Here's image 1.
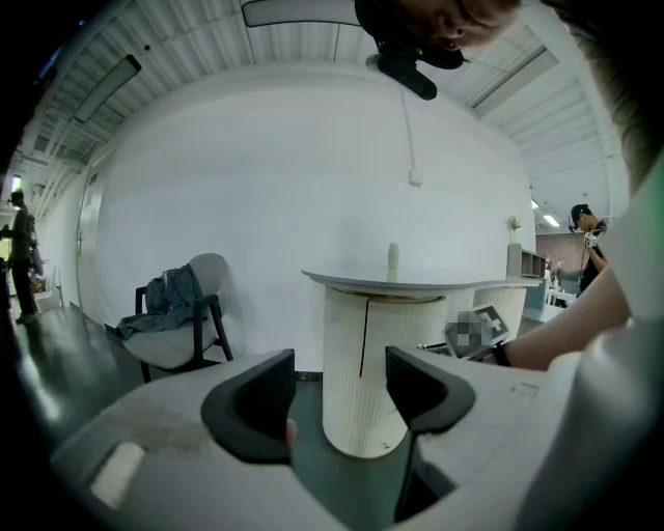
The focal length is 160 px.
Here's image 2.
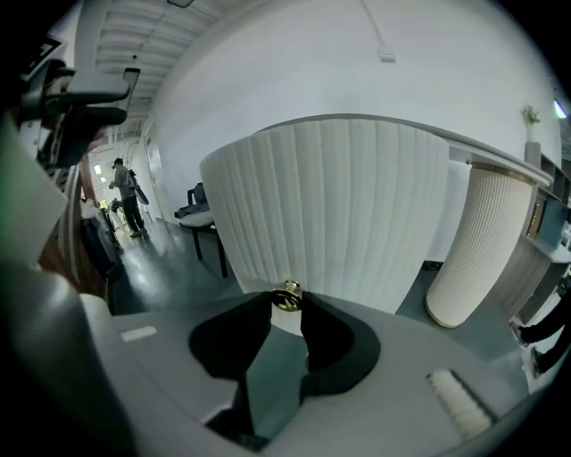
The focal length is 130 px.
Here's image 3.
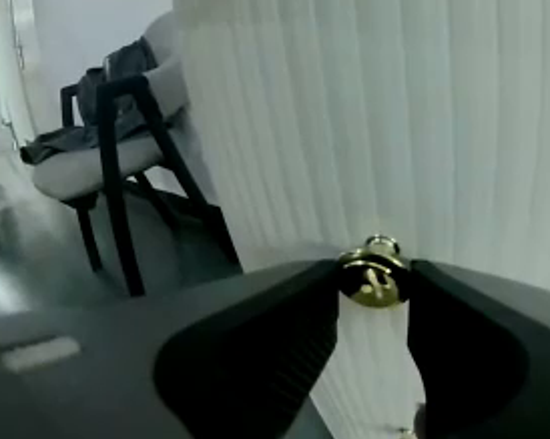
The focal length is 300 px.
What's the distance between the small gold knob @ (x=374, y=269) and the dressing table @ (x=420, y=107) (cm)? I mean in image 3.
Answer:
5.6 centimetres
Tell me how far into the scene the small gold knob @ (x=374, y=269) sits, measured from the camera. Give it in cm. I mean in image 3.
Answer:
10.1 centimetres
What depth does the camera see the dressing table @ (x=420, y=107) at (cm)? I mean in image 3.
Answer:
7.6 centimetres
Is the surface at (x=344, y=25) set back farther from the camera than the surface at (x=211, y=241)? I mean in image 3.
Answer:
no
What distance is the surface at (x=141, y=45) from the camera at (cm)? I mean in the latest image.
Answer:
90.6 centimetres
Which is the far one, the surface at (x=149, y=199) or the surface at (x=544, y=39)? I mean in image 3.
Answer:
the surface at (x=149, y=199)
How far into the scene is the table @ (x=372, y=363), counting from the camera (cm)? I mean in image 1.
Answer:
34.1 centimetres
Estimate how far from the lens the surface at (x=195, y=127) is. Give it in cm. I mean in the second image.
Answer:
102.6 centimetres
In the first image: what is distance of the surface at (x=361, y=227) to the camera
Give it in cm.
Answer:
83.7 centimetres
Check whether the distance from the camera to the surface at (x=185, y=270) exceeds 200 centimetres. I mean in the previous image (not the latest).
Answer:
no
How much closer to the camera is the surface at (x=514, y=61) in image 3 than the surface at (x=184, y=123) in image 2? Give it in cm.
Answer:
101.8 centimetres
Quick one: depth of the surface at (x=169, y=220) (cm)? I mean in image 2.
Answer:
228.0 centimetres
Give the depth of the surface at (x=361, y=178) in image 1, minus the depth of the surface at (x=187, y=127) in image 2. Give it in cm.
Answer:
-25.4 centimetres
